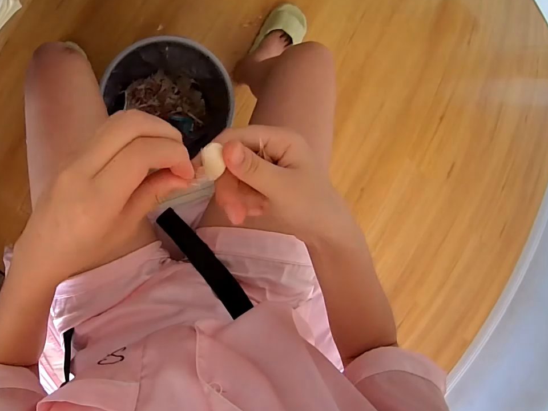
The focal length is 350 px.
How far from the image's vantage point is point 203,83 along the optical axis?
76.3 centimetres

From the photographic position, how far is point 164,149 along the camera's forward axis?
17.7cm

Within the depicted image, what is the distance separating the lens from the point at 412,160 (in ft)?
3.918

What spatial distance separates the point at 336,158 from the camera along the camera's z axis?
1114 millimetres

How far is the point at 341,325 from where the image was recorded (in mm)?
370

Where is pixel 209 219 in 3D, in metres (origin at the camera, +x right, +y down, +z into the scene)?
(-0.093, 0.020, 0.505)

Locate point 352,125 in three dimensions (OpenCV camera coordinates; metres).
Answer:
(0.261, -0.247, 1.103)

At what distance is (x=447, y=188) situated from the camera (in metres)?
1.287

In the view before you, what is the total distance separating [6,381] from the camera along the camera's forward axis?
0.230 m

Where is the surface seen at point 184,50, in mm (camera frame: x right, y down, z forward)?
(-167, -310, 640)

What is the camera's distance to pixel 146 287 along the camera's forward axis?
41.4 cm

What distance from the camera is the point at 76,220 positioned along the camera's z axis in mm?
162
